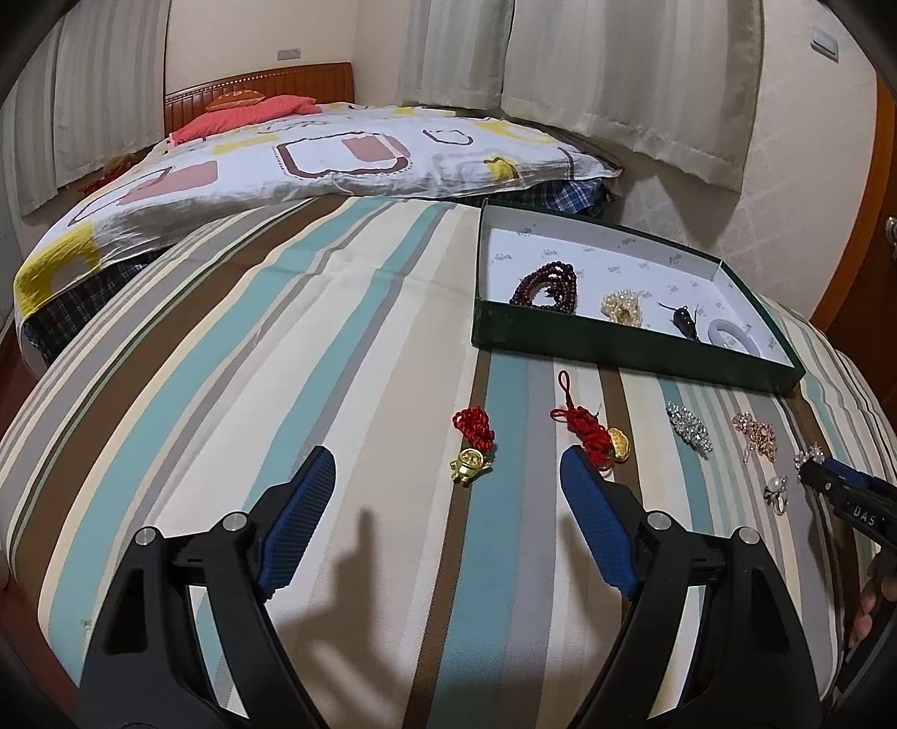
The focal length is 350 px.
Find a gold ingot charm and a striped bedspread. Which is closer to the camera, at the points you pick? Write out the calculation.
Gold ingot charm: at (471, 461), depth ≈ 15.3 cm
Striped bedspread: at (294, 327), depth ≈ 21.5 cm
Depths: 15.3 < 21.5
Closer: gold ingot charm
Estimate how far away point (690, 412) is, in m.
0.191
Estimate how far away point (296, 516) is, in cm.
7.7
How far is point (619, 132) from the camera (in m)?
0.709
